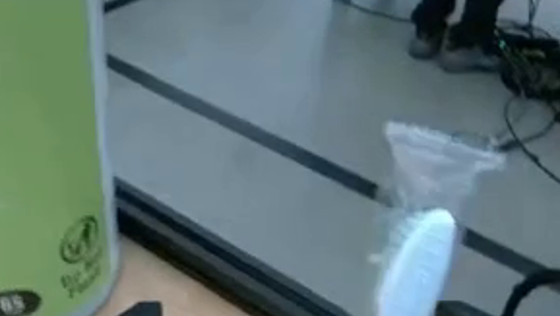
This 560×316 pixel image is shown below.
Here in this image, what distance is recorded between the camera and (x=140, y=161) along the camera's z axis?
5.625 ft

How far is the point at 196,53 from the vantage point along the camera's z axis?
219.9cm

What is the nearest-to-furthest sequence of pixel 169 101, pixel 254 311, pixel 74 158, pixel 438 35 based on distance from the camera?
pixel 74 158 < pixel 254 311 < pixel 169 101 < pixel 438 35

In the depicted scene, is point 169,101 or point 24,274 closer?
point 24,274

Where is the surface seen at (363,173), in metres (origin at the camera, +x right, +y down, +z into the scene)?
(0.230, 0.048, 1.782)

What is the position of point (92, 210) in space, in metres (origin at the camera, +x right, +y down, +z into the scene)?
(-0.081, 0.023, 0.263)

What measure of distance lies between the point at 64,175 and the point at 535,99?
2206 millimetres

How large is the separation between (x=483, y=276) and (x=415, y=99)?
2.530 ft

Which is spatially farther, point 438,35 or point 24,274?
point 438,35

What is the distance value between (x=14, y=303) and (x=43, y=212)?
5.1 cm

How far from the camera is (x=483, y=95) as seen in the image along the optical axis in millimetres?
2192

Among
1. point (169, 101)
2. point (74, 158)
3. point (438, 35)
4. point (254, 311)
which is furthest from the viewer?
point (438, 35)

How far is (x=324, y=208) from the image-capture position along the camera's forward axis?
165.1 cm

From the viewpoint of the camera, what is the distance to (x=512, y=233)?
165.8cm

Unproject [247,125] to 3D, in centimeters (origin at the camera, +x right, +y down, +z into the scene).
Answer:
(-10.3, -9.5, 190.3)

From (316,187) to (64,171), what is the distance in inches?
58.56

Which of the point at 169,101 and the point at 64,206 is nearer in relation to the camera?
the point at 64,206

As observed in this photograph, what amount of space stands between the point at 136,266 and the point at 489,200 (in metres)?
1.567

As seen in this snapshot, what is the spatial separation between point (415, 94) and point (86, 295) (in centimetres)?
196.5

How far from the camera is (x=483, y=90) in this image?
222.6 centimetres

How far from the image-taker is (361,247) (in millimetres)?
1551

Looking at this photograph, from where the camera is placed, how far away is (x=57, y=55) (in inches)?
8.21

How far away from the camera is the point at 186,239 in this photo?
0.329 meters
